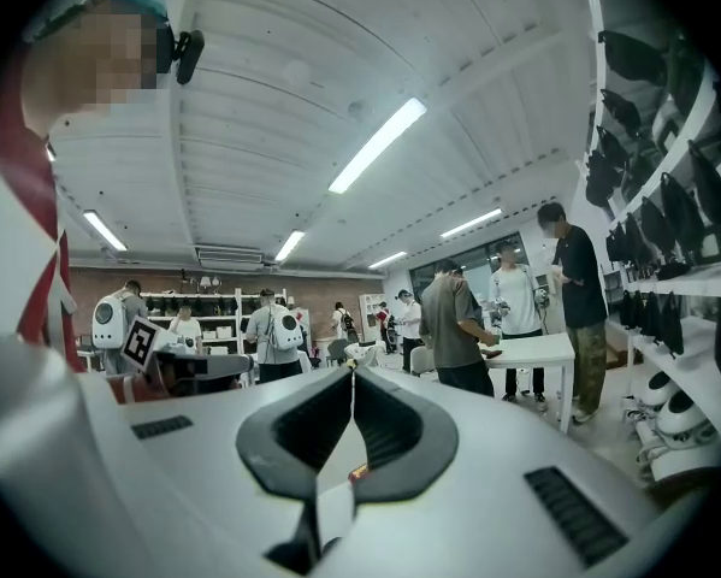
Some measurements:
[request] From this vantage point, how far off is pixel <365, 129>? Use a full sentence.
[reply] Relative to the camera, pixel <365, 129> sits at a depth of 140 centimeters.
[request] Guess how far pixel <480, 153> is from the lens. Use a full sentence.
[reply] From where the picture was taken, pixel <480, 153> is about 170 centimeters away.
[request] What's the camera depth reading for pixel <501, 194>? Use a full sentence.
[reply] From the lens, pixel <501, 194> is about 235 centimeters away.
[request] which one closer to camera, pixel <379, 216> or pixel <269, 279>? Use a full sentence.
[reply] The nearer to the camera, of pixel <379, 216> and pixel <269, 279>, is pixel <379, 216>.
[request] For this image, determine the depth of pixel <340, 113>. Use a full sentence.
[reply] The distance from the camera to pixel <340, 113> comes out to 120 centimeters.
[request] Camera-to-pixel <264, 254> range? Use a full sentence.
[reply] The distance from the camera to pixel <264, 254> is 396 centimeters.
